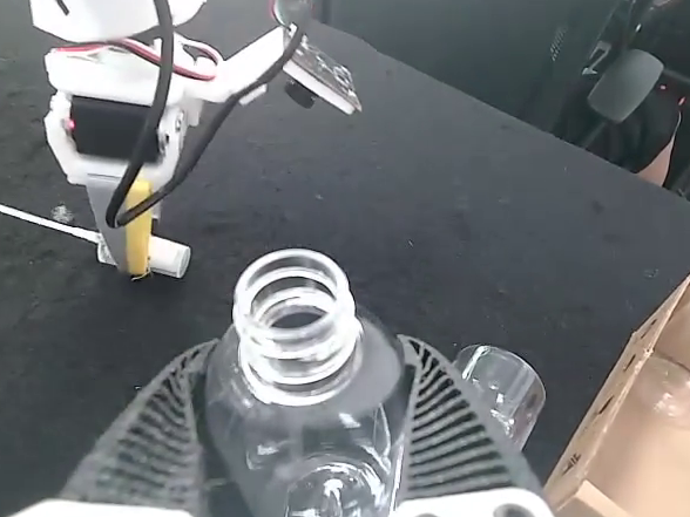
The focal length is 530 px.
If I drew a straight line from the surface at (193, 218) to the surface at (563, 510), how long would it be, in centimeters? Leave out the unit. 21.8
What's the range from the camera to the surface at (498, 345), in centimeters? Leave out the unit. 26.6
Say the depth of the surface at (311, 69). I need it in centimeters. Leave out the unit. 20.6
How much distance lies between the surface at (487, 366) and the surface at (498, 345), point to point, in centimeters? Leave out the unit. 4.5
Where along the depth axis is the surface at (124, 230), counting from the camera, in centimeters? Leave out the unit. 22.6
At what distance from the camera does the surface at (468, 290) appear, in centimeters? Leave out the unit. 28.7
Work out how far the surface at (124, 230) is from the surface at (468, 290). I need it in centimeters. Leave out the unit. 17.4
